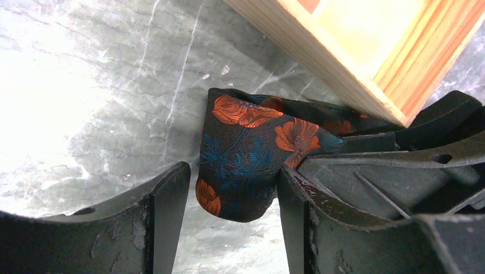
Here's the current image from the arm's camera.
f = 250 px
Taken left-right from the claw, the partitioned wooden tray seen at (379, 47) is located 4.5 inches to the right.
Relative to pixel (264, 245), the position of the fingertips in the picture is higher.
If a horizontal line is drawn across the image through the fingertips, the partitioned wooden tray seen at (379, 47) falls above it.
